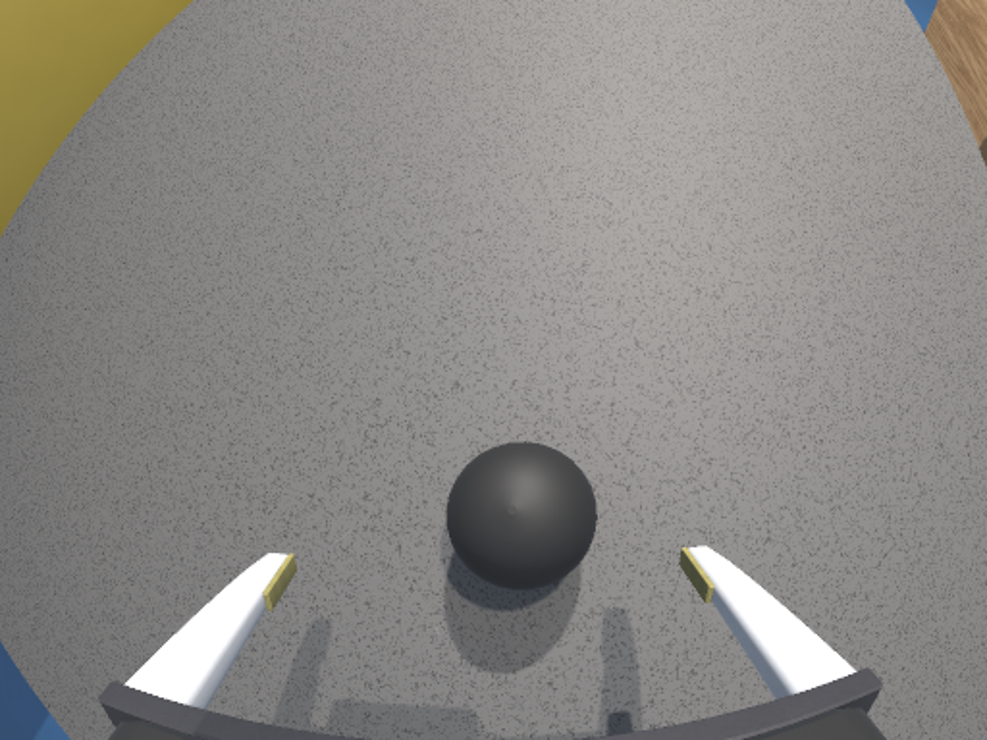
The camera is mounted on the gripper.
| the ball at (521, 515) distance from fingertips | 1.2 inches |
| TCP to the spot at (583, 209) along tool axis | 6.1 inches |
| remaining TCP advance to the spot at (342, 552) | 3.2 inches |
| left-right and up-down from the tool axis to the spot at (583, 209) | Right: 2.1 inches, up: 4.7 inches |
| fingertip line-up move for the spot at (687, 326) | Right: 3.8 inches, up: 2.2 inches |
